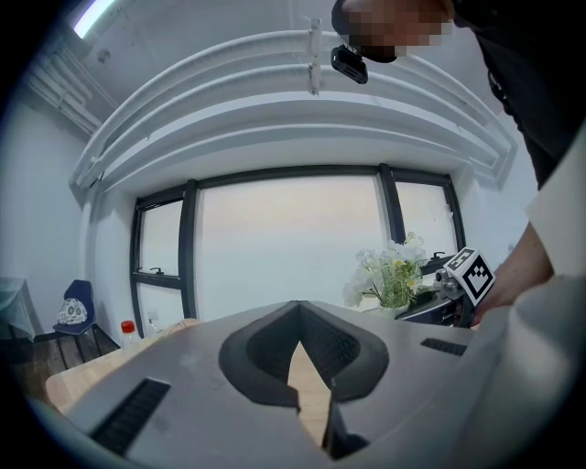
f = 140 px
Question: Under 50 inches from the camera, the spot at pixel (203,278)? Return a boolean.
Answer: True

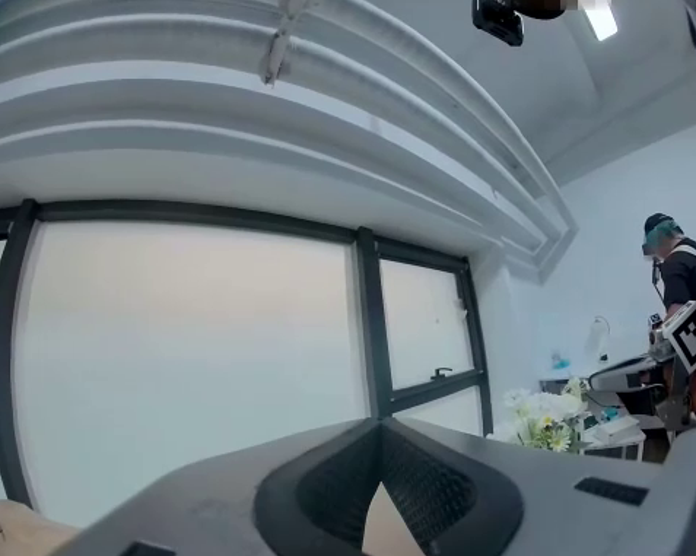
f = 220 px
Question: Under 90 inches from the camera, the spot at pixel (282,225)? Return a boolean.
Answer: True

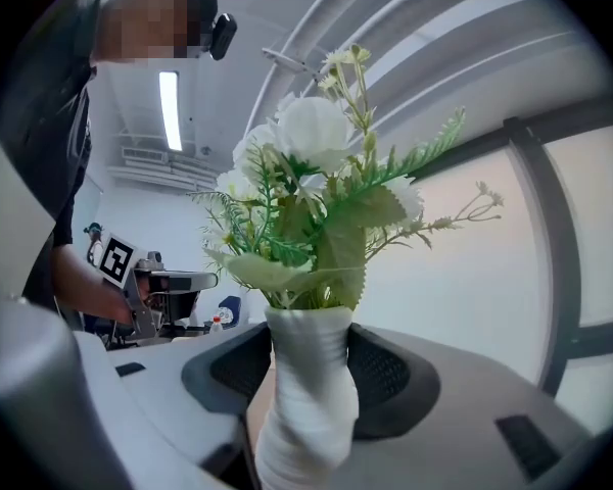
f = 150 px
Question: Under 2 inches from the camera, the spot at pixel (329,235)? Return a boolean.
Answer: False

